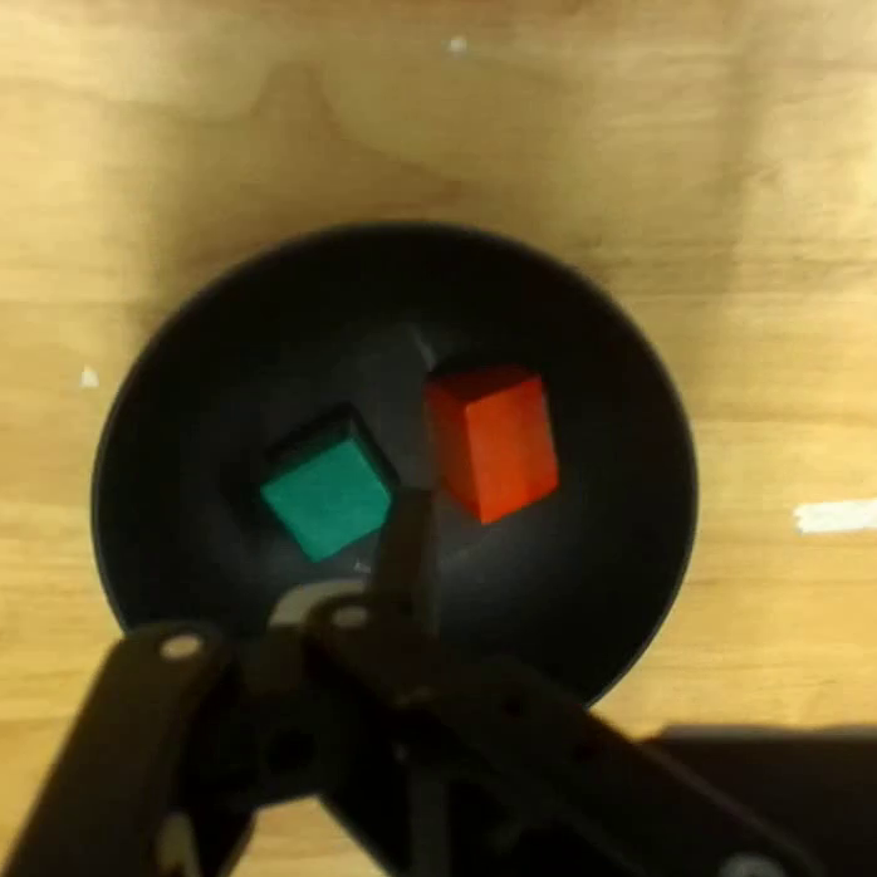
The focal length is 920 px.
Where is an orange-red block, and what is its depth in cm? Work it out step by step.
Position in the image: (485, 403)
Edges: (480, 370), (508, 514)
Span in the image = sqrt((508 - 480)^2 + (514 - 370)^2) = 147 px
Actual span: about 5.1 cm
Distance from the camera = focal length * actual span / span in the image = 920 * 5.1 / 147 = 31.9 cm
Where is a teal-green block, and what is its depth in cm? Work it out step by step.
Position in the image: (328, 498)
Edges: (286, 526), (377, 472)
Span in the image = sqrt((377 - 286)^2 + (526 - 472)^2) = 106 px
Actual span: about 3.6 cm
Distance from the camera = focal length * actual span / span in the image = 920 * 3.6 / 106 = 31.2 cm
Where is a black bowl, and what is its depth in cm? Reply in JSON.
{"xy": [367, 305], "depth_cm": 30.3}
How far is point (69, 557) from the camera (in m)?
0.323
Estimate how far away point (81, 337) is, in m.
0.302
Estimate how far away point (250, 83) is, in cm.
28.6
